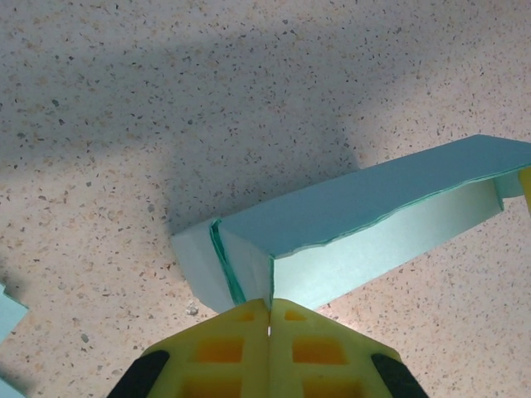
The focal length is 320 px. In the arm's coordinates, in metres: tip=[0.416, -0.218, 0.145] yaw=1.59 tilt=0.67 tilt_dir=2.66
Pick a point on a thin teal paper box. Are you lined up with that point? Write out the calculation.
Thin teal paper box: at (353, 215)
Where the gripper would land, going straight down: (201, 269)
Error right in the picture ≈ 0.032 m
Error up in the picture ≈ 0.030 m
Picture right, in the arm's axes = (cos(yaw), sin(yaw)) = (cos(1.59), sin(1.59)) = (-0.019, 1.000)
Picture up, in the arm's axes = (-sin(yaw), cos(yaw)) = (-1.000, -0.019)
Move = error right × picture right + error up × picture up = 0.032 × (-0.019, 1.000) + 0.030 × (-1.000, -0.019) = (-0.031, 0.031) m
New position = tip + move = (0.416, -0.218) + (-0.031, 0.031) = (0.385, -0.187) m
Distance to move = √((-0.031)² + 0.031²) = 0.044 m
Lined up (within 0.02 m)? 0.044 ≥ 0.02, so no
